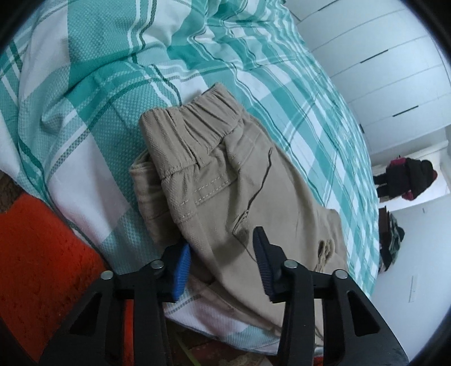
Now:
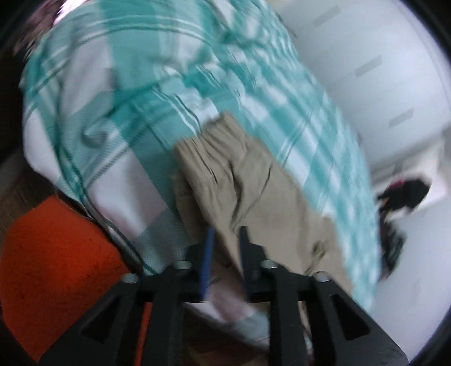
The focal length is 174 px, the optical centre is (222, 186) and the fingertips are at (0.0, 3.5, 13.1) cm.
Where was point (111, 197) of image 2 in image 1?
[71, 194]
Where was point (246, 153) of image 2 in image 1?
[243, 129]
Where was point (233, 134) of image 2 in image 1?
[228, 105]
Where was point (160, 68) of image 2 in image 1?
[137, 36]
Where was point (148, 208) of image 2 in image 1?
[111, 206]
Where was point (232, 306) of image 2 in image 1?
[220, 321]
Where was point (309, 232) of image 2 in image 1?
[316, 228]
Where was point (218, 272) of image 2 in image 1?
[198, 290]
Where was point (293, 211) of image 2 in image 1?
[297, 205]
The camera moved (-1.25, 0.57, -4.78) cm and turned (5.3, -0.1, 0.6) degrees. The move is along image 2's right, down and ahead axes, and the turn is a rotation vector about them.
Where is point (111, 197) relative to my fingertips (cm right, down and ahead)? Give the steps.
Match in image 1: (71, 194)
Lens distortion: too large to triangulate
Depth ≈ 14.6 cm
Right of the camera ≈ -10.9 cm
Down from the camera ≈ 1.1 cm
Offset = (right, down, depth) - fingertips = (-10.9, 1.1, 14.6) - (0.0, 3.5, 13.1) = (-10.9, -2.4, 1.5) cm
Would closing now pinch that exact spot? no
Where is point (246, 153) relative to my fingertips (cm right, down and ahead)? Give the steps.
Match in image 1: (243, 129)
Lens distortion: small
Without the rotation = (243, 129) rotated by (-5.3, 0.1, -0.6) degrees = (242, 146)
Disparity in y = 146 - 153 = -7 px, too small to triangulate
Depth ≈ 21.7 cm
Right of the camera = (x - centre x) × depth / focal length = (246 - 222) × 21.7 / 174 = 3.0 cm
Down from the camera = (y - centre y) × depth / focal length = (153 - 186) × 21.7 / 174 = -4.1 cm
Offset = (right, down, depth) - fingertips = (3.0, -4.1, 21.7) - (0.0, 3.5, 13.1) = (3.0, -7.6, 8.6) cm
Would closing now pinch that exact spot? no
